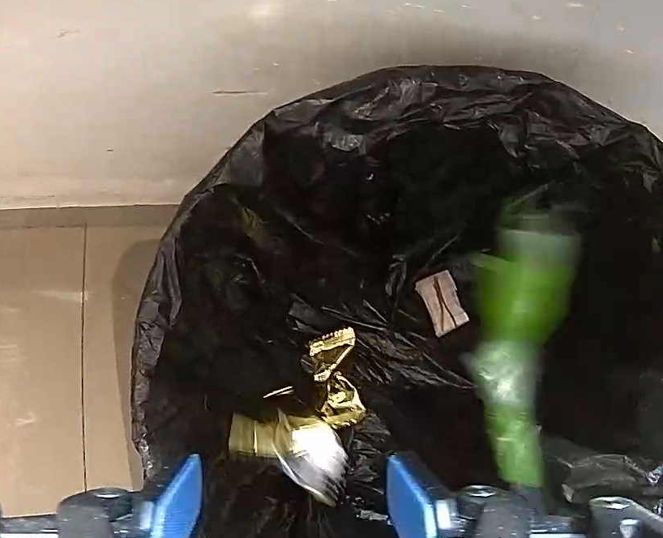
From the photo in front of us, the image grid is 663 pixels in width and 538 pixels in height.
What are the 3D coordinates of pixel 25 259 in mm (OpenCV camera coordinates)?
(-325, -15, 589)

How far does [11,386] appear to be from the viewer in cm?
57.8

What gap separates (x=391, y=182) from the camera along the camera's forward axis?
0.34 meters

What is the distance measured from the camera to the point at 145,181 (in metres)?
0.50

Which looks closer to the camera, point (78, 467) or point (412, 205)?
point (412, 205)

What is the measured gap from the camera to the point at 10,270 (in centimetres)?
58.6

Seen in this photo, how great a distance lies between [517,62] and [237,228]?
16.3 centimetres

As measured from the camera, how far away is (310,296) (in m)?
0.37

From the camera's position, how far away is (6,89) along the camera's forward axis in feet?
0.98

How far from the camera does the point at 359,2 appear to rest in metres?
0.24

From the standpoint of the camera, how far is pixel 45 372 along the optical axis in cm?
58.4

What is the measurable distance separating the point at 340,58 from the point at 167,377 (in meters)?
0.18

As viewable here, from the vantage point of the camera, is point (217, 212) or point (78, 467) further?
point (78, 467)

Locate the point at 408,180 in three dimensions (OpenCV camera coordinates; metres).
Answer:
(0.044, -0.051, 0.341)

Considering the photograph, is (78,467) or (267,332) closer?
(267,332)

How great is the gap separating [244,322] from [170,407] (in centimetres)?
8.5

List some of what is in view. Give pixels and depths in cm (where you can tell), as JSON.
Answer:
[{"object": "gold wrapper", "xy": [342, 403]}, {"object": "pale ledge", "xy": [60, 76], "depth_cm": 29.4}, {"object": "green wrapper", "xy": [518, 335]}, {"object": "small paper scrap", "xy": [442, 303], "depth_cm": 42.7}]

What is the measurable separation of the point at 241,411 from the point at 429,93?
0.19 meters
